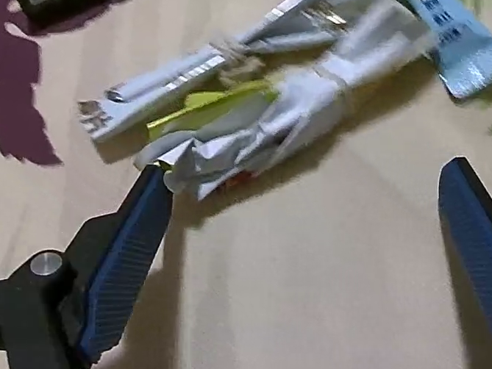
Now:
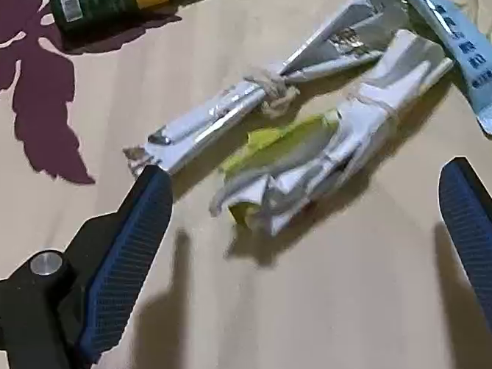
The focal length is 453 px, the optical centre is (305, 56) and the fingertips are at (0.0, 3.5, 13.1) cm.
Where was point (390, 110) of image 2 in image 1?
[344, 86]
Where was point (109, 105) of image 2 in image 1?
[75, 84]
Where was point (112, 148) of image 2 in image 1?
[79, 127]
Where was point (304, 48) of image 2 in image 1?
[271, 18]
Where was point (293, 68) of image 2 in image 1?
[257, 38]
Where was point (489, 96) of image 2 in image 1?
[455, 56]
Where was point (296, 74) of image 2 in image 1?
[259, 45]
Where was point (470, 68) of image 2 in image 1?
[435, 27]
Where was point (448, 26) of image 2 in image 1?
out of view
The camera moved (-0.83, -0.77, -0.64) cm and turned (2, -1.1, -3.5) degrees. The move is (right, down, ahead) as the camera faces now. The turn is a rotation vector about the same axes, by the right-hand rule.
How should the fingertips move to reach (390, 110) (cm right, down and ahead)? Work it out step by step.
Same point in image 1: (344, 86)
Lens distortion: too large to triangulate
Estimated depth ≈ 13.8 cm
Right of the camera = (x - centre x) · depth / focal length = (390 - 305) · 13.8 / 453 = 2.6 cm
Down from the camera = (y - centre y) · depth / focal length = (110 - 56) · 13.8 / 453 = 1.6 cm
From the fingertips = (right, down, depth) - fingertips = (2.6, 1.6, 13.8) - (0.0, 3.5, 13.1) = (2.6, -1.9, 0.7) cm
Is that point where the fingertips would close? maybe
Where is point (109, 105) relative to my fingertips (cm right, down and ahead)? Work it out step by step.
Same point in image 1: (75, 84)
Lens distortion: too large to triangulate
Estimated depth ≈ 15.6 cm
Right of the camera ≈ -7.3 cm
Down from the camera ≈ 1.8 cm
From the fingertips = (right, down, depth) - fingertips = (-7.3, 1.8, 15.6) - (0.0, 3.5, 13.1) = (-7.3, -1.7, 2.5) cm
Is that point where the fingertips would close? no
